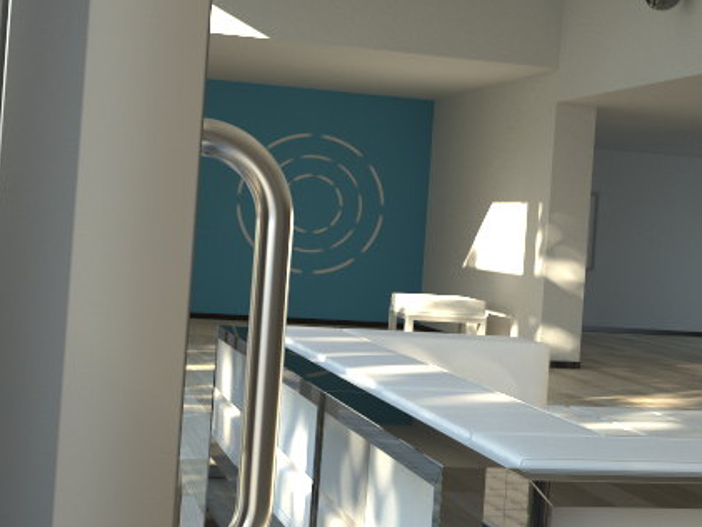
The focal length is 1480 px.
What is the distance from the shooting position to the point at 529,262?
36.5 ft

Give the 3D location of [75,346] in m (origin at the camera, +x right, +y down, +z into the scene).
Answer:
(-0.12, 0.04, 0.68)

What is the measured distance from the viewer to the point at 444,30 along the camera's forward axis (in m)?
10.6

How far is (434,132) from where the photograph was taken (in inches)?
553

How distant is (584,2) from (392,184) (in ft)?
13.4

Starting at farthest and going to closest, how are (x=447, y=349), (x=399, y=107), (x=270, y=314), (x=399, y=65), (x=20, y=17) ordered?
(x=399, y=107) > (x=399, y=65) > (x=447, y=349) > (x=270, y=314) > (x=20, y=17)

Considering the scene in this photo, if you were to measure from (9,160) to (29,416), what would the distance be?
114 mm

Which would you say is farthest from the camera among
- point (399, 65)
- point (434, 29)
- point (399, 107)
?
point (399, 107)

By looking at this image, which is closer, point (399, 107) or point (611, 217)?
point (399, 107)

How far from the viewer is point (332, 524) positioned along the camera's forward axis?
256cm

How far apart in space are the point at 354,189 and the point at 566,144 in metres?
3.55

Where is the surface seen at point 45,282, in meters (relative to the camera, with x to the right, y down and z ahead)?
(-0.14, 0.01, 0.67)

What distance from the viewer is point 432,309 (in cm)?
1114

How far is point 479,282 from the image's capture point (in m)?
12.3

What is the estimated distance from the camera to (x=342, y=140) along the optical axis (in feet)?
45.7

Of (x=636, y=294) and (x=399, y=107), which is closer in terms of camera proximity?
(x=399, y=107)

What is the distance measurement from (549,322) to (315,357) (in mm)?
7736

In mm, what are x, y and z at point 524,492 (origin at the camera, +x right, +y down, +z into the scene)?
(209, 276, 1777)

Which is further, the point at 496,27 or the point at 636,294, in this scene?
the point at 636,294

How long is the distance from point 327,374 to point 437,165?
36.3ft

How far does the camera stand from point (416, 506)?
2255 mm

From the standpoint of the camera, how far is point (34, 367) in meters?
0.67

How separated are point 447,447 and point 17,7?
1396mm
